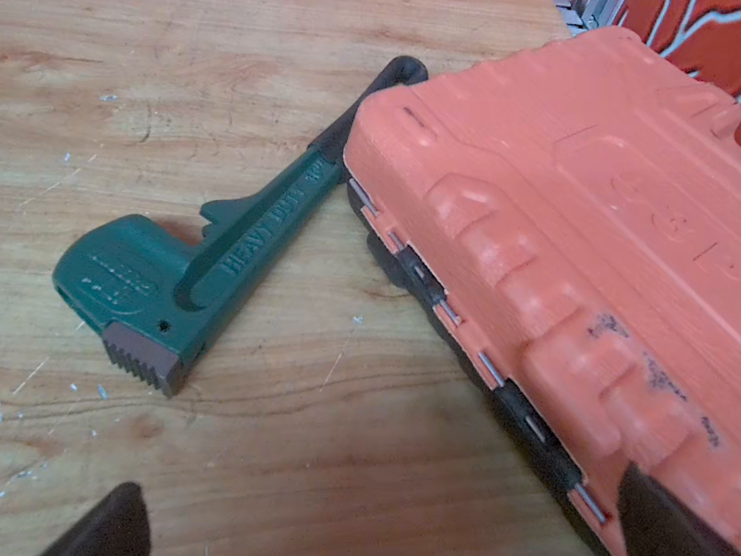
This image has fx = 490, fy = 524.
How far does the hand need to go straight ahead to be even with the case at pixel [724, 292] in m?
0.086 metres in the pointing direction.
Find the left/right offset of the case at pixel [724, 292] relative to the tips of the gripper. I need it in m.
For the case at pixel [724, 292]: 0.120 metres to the right.
